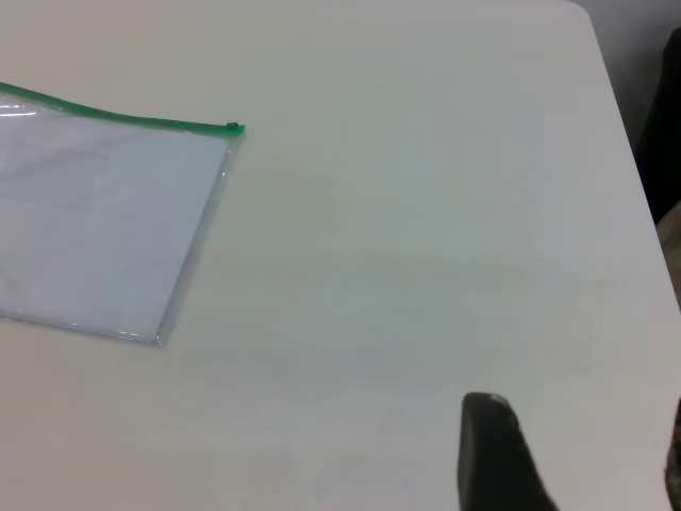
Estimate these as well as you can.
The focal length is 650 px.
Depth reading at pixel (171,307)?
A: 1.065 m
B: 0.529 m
B: 0.529 m
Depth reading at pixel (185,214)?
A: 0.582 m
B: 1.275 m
A: 0.582 m
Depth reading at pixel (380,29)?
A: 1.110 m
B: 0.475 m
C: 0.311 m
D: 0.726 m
D: 0.726 m
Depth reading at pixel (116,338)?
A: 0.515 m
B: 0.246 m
A: 0.515 m
